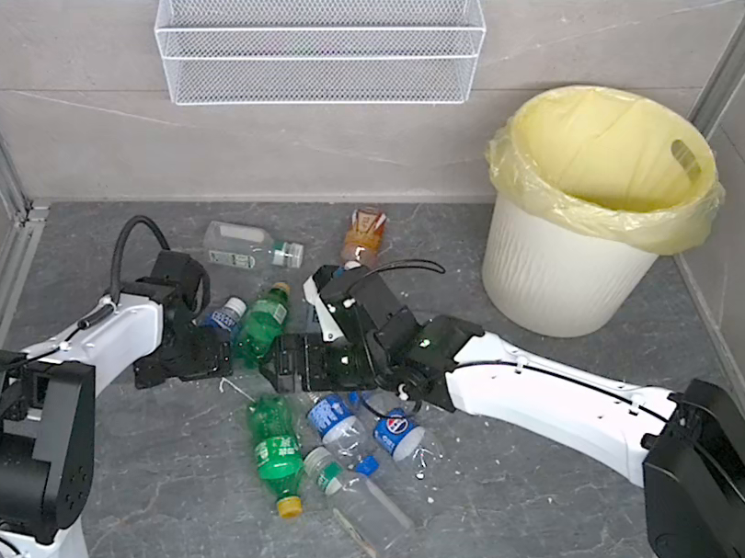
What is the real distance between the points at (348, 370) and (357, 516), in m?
0.25
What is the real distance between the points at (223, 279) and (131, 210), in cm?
24.1
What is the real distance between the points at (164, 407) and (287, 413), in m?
0.19
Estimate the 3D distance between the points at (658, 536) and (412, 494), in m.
0.42
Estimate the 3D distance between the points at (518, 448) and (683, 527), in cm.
47.1
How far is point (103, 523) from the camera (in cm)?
86.8
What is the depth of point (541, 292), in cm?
97.3
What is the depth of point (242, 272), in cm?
112.8
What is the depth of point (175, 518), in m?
0.87
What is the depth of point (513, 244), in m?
0.96
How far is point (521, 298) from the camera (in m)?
1.01
